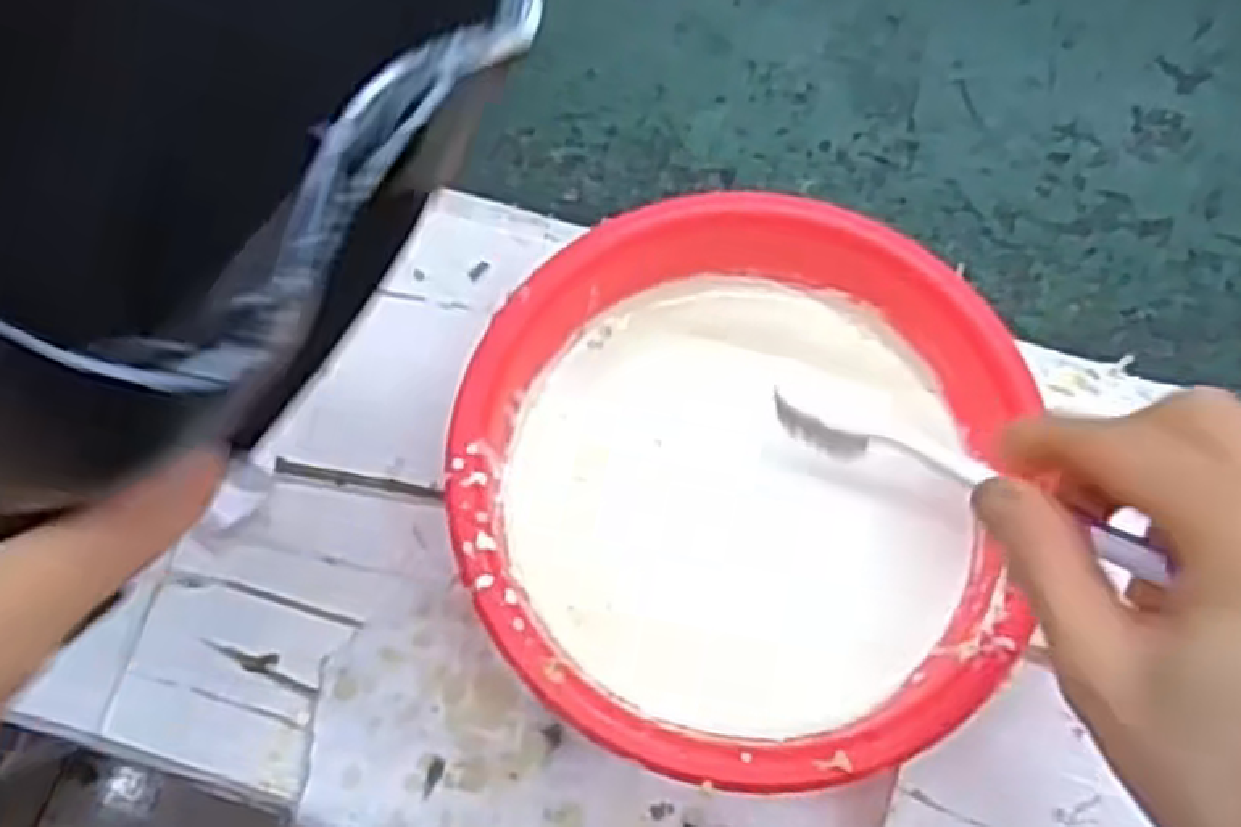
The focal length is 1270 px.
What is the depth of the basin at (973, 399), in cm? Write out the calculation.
Opposite edges: (743, 190), (740, 794)
Actual size ≈ 20.9 cm
Size in the image = √((743 − 740)² + (794 − 190)²) = 604 px
Depth = focal length × actual size / size in the image = 1270 × 20.9 / 604 = 43.9 cm
